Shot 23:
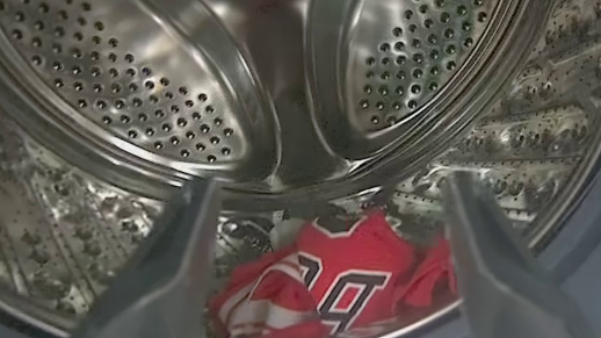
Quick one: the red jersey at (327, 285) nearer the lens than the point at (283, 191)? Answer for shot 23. yes
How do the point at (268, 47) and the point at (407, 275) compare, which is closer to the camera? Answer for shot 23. the point at (407, 275)
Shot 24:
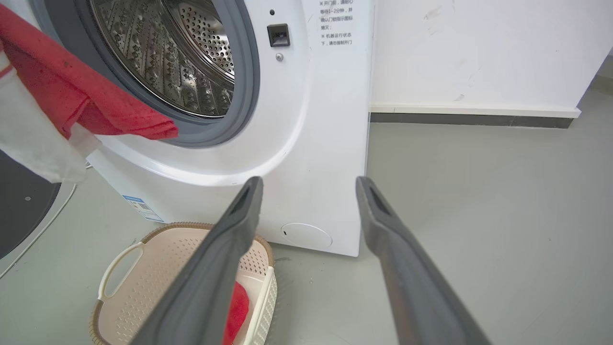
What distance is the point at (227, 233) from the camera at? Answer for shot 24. approximately 79 mm
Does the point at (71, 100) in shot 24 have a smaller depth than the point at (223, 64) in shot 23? yes
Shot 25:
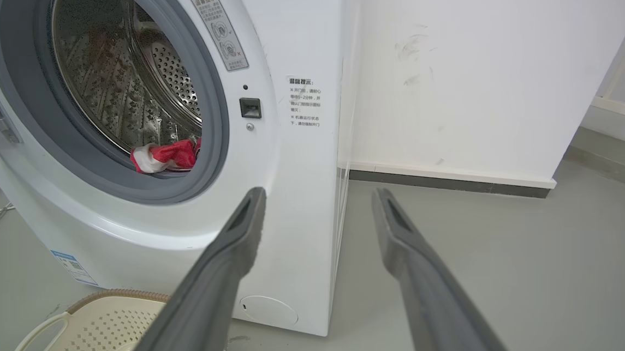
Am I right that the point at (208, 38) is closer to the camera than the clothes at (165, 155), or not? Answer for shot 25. yes
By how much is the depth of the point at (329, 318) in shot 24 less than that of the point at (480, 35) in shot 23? 71 mm
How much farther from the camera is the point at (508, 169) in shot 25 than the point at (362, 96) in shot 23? 294 mm
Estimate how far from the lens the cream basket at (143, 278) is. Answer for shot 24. approximately 481 mm
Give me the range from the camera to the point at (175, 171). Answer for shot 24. approximately 477 mm
